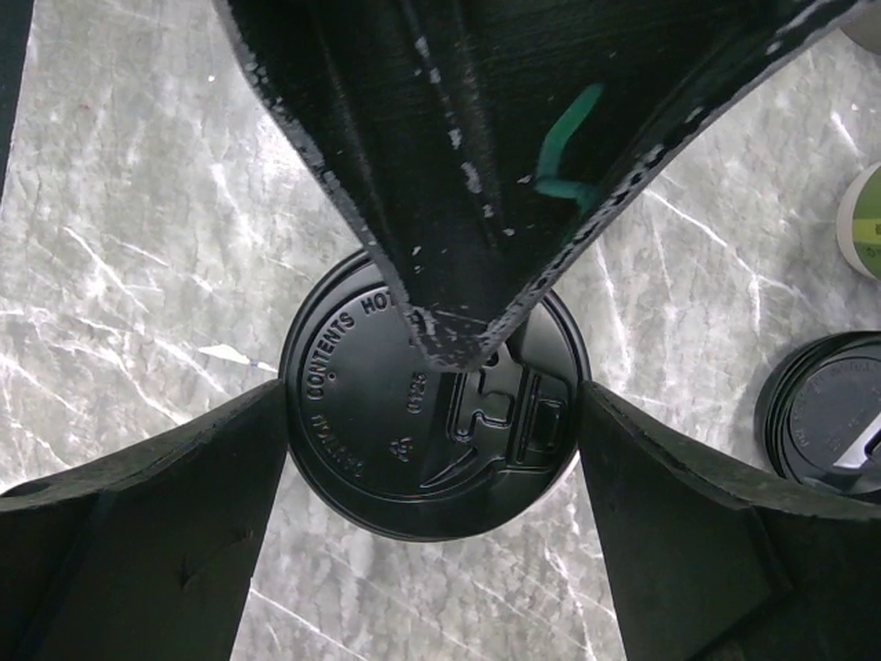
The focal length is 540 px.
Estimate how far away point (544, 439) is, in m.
0.15
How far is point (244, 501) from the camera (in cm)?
11.8
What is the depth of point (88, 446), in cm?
27.0
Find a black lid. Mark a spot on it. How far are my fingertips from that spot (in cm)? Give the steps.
Where the fingertips would meet: at (431, 394), depth ≈ 14.9 cm
Black lid: at (420, 453), depth ≈ 14.7 cm
Ahead = object depth - fingertip depth = 14.7 - 14.9 = -0.2 cm
Right of the fingertips ≈ -0.3 cm
Down from the fingertips ≈ 1.6 cm
Straight-line distance = √(ahead² + right² + down²) = √((-0.2)² + (-0.3)² + 1.6²) = 1.6 cm
